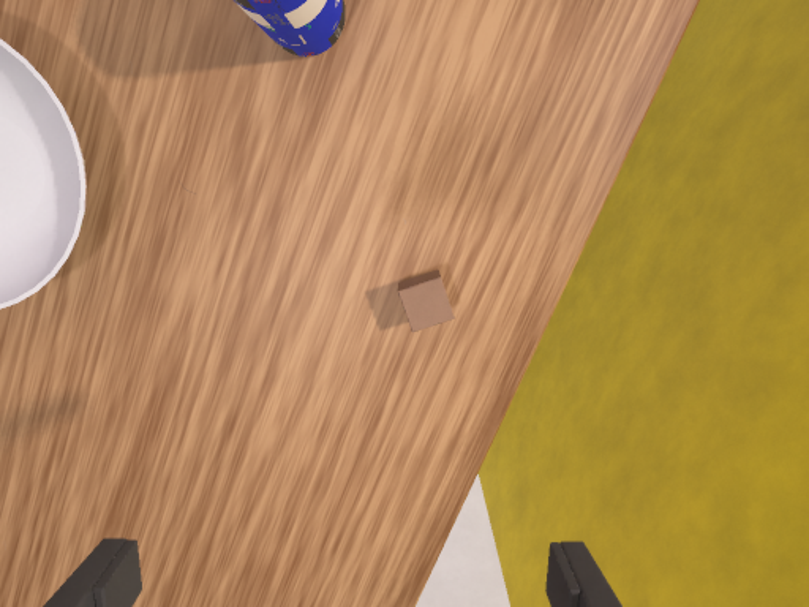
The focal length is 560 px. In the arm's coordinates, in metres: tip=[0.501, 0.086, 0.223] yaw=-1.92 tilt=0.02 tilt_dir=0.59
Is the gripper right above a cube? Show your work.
Cube: at (425, 301)
Where the gripper would land: (386, 292)
Gap right in the picture ~ 0.028 m
Gap up in the picture ~ 0.002 m
Picture right, in the arm's axes = (cos(yaw), sin(yaw)) = (cos(-1.92), sin(-1.92)) = (-0.342, -0.940)
Picture up, in the arm's axes = (-sin(yaw), cos(yaw)) = (0.940, -0.342)
Move = gap right * picture right + gap up * picture up = 0.028 * (-0.342, -0.940) + 0.002 * (0.940, -0.342) = (-0.008, -0.027) m
Goal = tip + move = (0.501, 0.086) + (-0.008, -0.027) = (0.493, 0.059) m
Distance to move = sqrt((-0.008)**2 + (-0.027)**2) = 0.028 m
Lined up (within 0.02 m)? 0.028 >= 0.02, so no
